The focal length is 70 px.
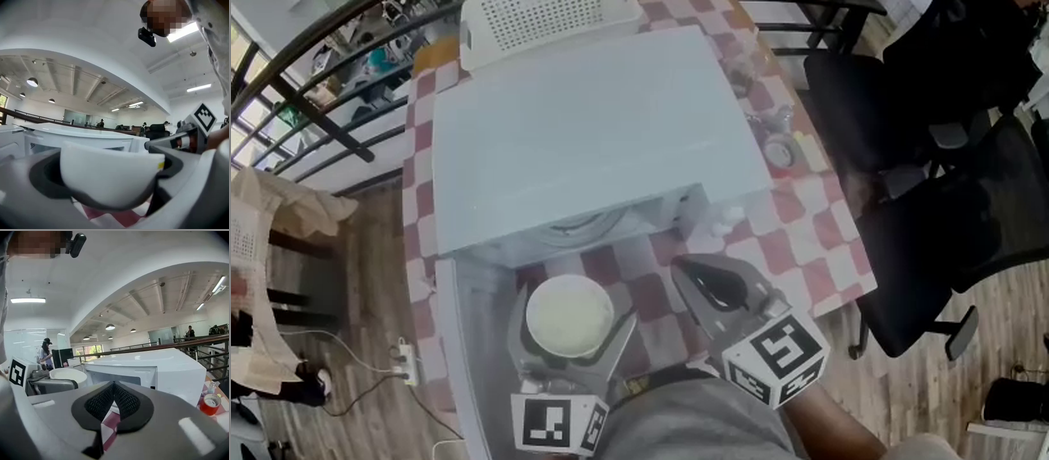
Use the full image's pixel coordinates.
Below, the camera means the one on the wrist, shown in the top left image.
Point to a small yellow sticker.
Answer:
(161, 165)

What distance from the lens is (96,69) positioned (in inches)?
46.57

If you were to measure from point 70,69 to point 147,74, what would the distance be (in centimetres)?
350.4

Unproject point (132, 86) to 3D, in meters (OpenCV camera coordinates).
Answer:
(0.491, -0.730, 1.667)

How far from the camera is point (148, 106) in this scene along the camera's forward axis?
5070 millimetres

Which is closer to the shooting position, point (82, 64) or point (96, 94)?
point (82, 64)

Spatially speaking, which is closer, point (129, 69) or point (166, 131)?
point (166, 131)

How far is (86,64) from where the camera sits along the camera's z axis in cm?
105.0

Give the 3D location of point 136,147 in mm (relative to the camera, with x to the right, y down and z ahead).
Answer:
(85, 129, 242)

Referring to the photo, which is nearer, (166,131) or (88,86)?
(166,131)

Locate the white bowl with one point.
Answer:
[108, 172]

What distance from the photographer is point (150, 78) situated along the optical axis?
8.068 ft

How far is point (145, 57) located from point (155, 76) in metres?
1.069

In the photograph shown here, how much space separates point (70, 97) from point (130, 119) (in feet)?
18.085

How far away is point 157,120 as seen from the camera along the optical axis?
4.340 m

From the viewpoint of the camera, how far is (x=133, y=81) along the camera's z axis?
168.9 cm

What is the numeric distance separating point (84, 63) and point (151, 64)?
259.8cm

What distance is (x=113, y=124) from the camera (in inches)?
219.84

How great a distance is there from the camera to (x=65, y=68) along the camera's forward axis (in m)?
2.439
